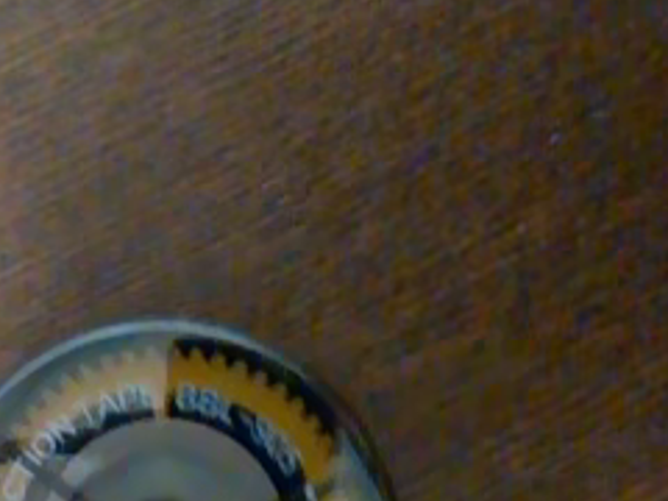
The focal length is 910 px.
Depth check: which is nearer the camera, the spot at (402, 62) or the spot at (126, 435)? the spot at (126, 435)
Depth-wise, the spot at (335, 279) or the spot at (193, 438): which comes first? the spot at (193, 438)
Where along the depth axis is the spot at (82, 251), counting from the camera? ~0.103 meters
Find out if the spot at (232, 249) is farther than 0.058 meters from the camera yes
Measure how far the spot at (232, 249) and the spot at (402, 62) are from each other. ~0.030 meters
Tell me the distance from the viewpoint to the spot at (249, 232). ~0.105 meters
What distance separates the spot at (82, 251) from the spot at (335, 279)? ~0.030 meters
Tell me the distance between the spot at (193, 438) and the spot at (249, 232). ~0.030 meters
